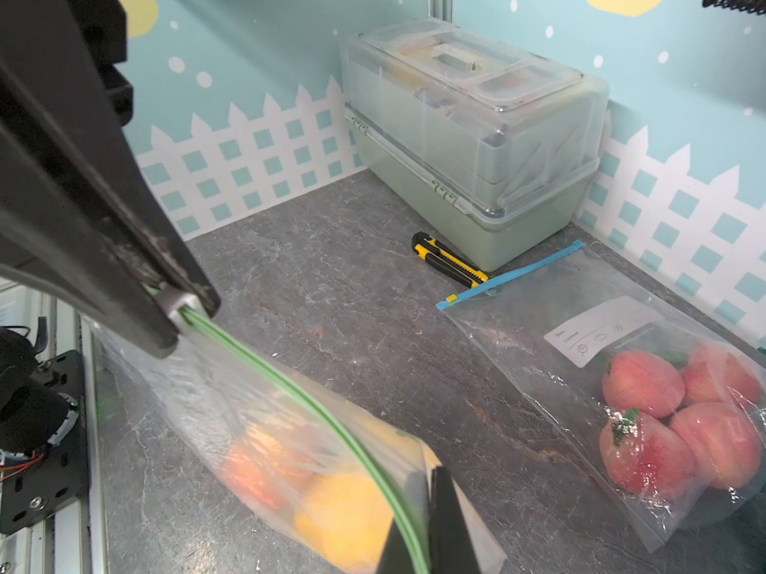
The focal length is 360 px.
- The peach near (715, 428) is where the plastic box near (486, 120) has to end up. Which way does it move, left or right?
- Right
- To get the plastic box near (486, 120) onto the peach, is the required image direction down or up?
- Down
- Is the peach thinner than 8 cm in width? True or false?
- True
